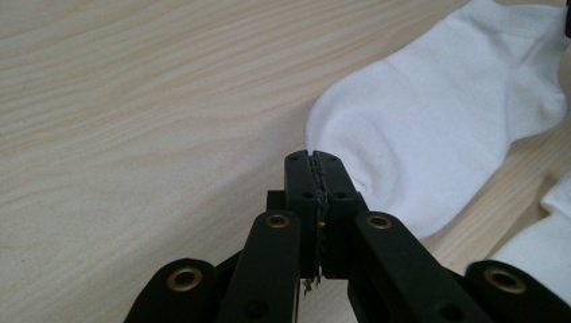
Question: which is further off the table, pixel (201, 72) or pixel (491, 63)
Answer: pixel (491, 63)

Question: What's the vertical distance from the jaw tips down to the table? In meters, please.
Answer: 0.032

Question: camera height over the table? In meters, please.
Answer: 0.134

